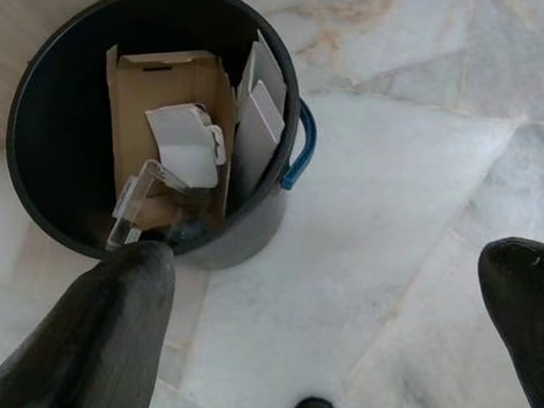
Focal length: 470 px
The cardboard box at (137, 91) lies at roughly 0.547 meters from the camera.
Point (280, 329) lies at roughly 0.636 meters from the camera.
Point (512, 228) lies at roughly 0.639 meters from the camera.
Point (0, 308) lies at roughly 0.708 meters from the camera.
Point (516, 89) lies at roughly 0.693 meters from the camera.
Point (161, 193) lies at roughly 0.644 meters from the camera.
